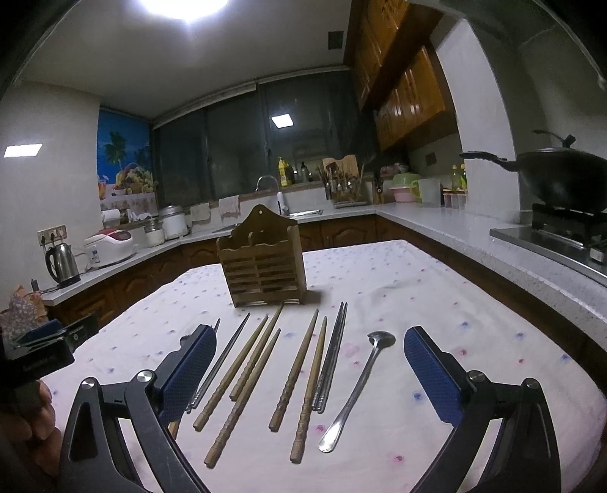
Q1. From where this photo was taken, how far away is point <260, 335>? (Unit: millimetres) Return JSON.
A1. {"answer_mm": 330}

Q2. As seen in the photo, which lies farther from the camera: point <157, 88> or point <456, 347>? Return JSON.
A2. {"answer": "point <157, 88>"}

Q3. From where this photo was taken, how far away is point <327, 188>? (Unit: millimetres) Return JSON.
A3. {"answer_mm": 1757}

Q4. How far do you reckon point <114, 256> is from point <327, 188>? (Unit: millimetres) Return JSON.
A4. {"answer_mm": 1577}

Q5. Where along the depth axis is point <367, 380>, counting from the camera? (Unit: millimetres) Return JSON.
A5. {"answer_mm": 210}

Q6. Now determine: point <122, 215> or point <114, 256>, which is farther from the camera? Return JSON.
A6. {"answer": "point <122, 215>"}

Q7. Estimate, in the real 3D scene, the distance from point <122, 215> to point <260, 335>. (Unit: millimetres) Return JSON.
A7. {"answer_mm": 2018}

